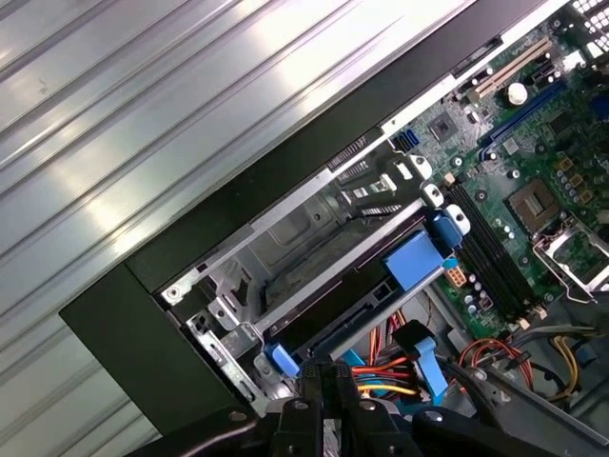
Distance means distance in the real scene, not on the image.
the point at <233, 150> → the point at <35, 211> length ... 17.6 centimeters.
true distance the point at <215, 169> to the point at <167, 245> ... 18.5 centimeters.
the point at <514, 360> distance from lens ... 31.0 centimeters.
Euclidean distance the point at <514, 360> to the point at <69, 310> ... 32.2 centimeters.
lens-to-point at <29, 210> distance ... 31.7 centimeters.
